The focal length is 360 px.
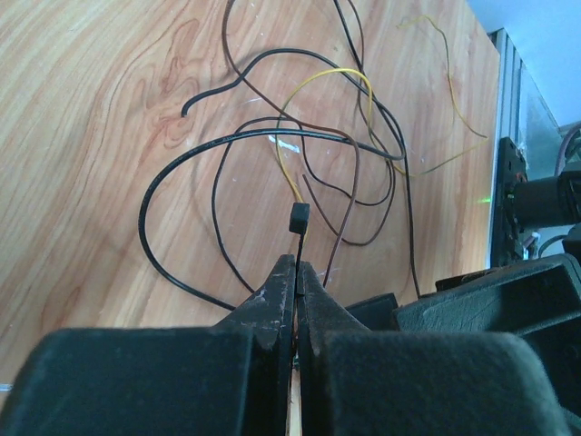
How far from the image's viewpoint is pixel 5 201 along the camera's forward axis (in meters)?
0.14

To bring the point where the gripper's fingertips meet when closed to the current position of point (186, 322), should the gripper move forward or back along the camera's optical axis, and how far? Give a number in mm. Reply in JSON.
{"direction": "forward", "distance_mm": 29}

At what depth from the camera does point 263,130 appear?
0.22 metres

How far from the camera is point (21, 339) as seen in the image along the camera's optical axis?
0.447 ft

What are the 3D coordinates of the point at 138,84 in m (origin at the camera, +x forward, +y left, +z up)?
(0.179, 0.080, 0.070)

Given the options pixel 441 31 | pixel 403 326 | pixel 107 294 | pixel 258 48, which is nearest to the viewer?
pixel 403 326

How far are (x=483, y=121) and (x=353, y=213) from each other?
0.30 metres

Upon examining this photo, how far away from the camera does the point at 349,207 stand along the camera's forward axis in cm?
26.7

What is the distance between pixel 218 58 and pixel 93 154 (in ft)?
0.31

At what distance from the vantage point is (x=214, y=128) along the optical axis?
0.668ft

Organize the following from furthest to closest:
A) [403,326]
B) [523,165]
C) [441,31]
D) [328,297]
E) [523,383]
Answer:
1. [523,165]
2. [441,31]
3. [403,326]
4. [328,297]
5. [523,383]

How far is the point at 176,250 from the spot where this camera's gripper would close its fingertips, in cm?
6.8

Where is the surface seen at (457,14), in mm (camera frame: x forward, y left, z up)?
(452, -208, 267)

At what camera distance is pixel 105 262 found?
159 mm

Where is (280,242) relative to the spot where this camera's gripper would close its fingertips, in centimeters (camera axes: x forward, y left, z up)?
(7.3, 0.9, 0.5)

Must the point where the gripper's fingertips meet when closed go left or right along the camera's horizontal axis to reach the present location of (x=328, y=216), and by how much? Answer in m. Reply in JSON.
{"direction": "right", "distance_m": 0.023}

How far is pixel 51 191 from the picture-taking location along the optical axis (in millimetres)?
149

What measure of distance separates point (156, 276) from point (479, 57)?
1.671 feet

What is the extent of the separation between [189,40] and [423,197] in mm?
242

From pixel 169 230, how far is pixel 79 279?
0.04m

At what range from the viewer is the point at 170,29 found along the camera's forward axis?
0.20m

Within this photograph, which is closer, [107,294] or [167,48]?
[107,294]

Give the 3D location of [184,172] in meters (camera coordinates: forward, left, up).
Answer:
(0.189, 0.059, 0.026)

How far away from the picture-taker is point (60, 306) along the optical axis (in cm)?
14.6

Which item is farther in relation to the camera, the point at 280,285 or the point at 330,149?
the point at 330,149

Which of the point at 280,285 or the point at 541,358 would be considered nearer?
the point at 280,285

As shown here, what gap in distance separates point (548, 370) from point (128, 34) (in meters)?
0.25
